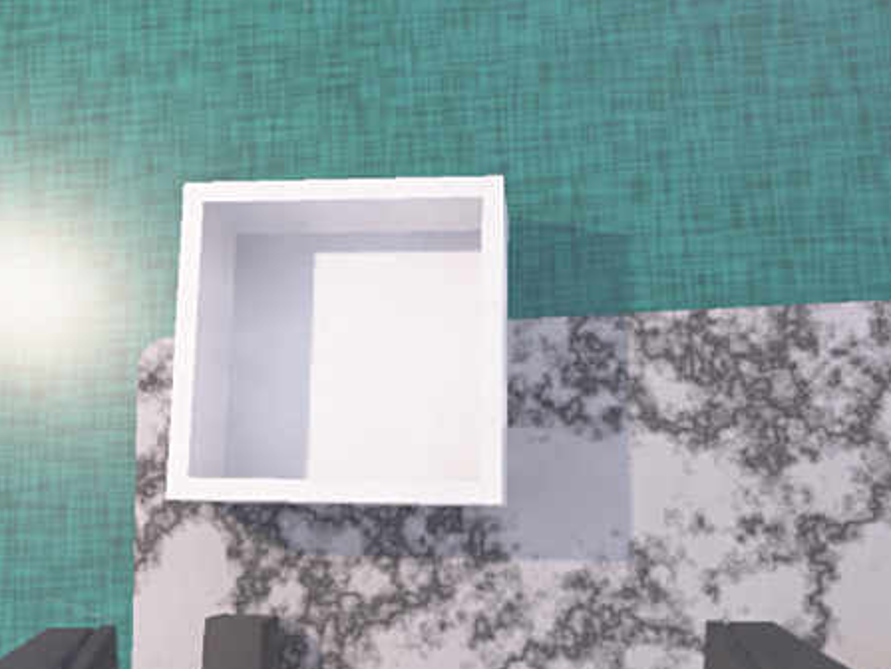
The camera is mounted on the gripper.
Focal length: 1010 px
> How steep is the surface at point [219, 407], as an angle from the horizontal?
88°
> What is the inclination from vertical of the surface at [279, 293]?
90°
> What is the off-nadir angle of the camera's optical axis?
12°
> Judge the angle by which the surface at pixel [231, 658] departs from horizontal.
0°
